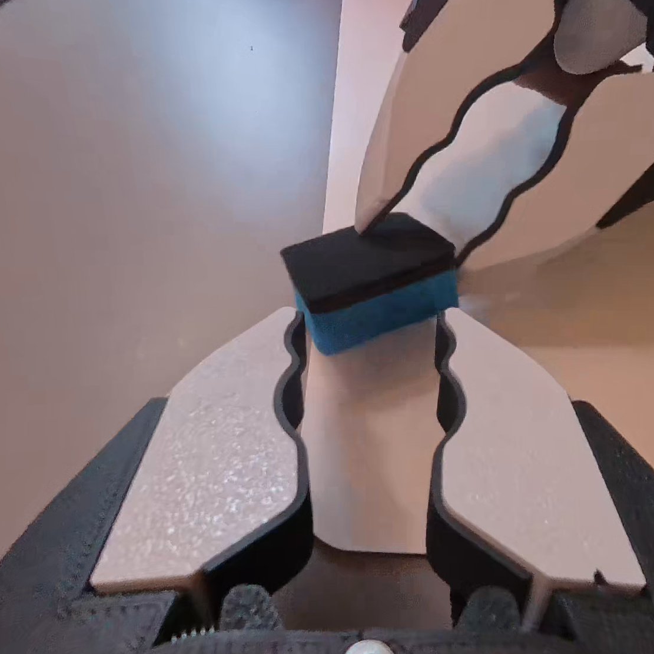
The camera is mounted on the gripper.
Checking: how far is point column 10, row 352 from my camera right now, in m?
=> I'd estimate 0.191 metres.
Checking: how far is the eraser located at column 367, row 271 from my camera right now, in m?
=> I'd estimate 0.147 metres.
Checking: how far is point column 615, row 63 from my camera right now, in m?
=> I'd estimate 0.154 metres.
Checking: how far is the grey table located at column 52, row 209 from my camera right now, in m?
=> I'd estimate 0.222 metres.
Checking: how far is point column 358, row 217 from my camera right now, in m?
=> I'd estimate 0.165 metres.
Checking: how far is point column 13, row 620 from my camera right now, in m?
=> I'd estimate 0.060 metres.
